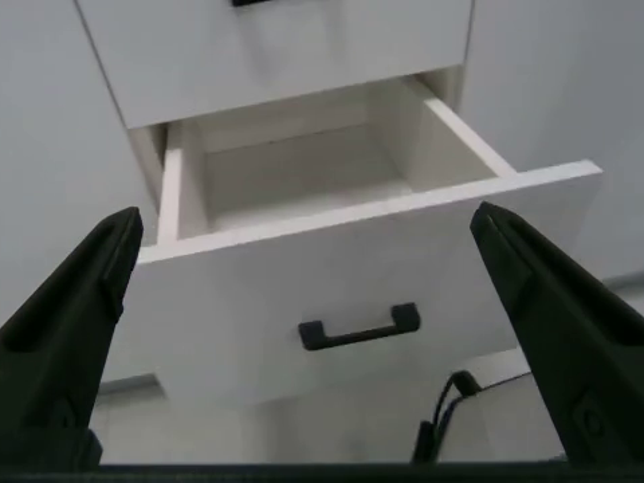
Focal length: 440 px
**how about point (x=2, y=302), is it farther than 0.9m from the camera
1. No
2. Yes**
1. No

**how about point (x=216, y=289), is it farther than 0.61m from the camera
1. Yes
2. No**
2. No

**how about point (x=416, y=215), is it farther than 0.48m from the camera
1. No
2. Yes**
1. No

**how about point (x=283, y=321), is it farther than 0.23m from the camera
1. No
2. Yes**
2. Yes

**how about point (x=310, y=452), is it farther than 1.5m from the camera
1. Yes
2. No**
2. No

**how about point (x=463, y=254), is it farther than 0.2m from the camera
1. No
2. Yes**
2. Yes

